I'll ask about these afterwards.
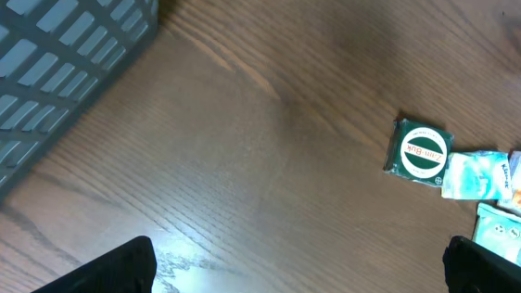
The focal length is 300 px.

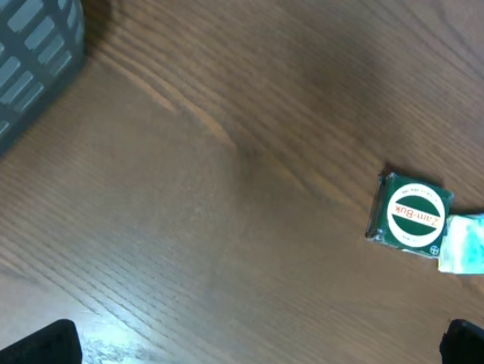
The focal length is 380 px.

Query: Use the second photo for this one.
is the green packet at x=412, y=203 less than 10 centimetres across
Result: Yes
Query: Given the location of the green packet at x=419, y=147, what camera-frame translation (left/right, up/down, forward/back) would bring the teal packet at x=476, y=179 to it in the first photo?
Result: Left: 6.5 centimetres, up: 3.5 centimetres and back: 0.1 centimetres
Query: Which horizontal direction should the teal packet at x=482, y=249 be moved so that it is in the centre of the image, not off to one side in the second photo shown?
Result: Left
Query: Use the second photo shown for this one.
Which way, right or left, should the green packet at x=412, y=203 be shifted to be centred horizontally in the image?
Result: Left
